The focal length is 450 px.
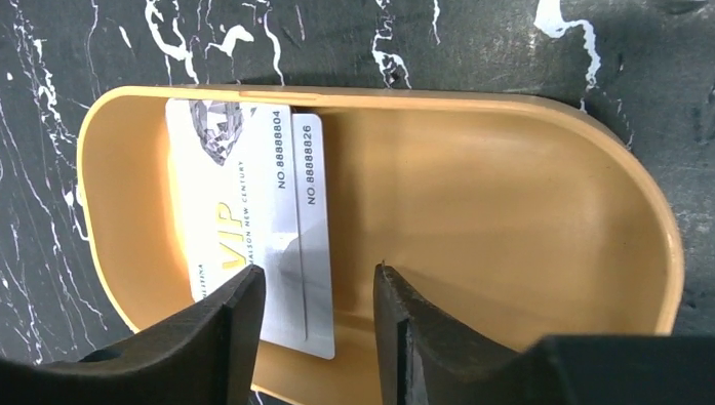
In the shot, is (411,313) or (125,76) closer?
(411,313)

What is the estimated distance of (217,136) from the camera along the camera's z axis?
0.474 feet

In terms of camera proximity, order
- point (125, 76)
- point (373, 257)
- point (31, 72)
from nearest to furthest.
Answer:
point (373, 257) → point (125, 76) → point (31, 72)

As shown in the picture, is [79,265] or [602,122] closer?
[602,122]

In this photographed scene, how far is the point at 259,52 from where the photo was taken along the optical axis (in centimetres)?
16.6

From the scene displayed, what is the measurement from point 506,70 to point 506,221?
0.044 meters

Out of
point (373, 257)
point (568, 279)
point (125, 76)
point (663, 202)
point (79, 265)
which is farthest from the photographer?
point (79, 265)

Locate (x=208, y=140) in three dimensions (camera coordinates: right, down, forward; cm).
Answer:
(-5.0, -2.0, 14.7)

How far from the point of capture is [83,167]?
16.1 centimetres

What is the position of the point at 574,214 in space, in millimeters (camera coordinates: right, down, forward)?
(61, 4, 128)

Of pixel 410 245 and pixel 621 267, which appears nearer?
pixel 621 267

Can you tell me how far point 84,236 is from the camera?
25.0 centimetres

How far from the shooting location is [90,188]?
164 millimetres

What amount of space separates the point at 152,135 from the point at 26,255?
0.619 feet

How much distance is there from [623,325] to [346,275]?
0.293 feet

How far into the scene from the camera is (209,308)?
0.100 m

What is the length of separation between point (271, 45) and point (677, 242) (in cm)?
13.7

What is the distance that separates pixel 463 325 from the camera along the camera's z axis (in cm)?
9.0

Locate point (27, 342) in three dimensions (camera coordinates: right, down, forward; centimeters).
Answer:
(-25.4, 10.8, 32.3)

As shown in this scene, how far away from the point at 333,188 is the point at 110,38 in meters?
0.131

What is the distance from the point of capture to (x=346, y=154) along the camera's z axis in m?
0.152

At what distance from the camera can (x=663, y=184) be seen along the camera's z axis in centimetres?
12.2

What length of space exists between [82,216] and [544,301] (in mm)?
241
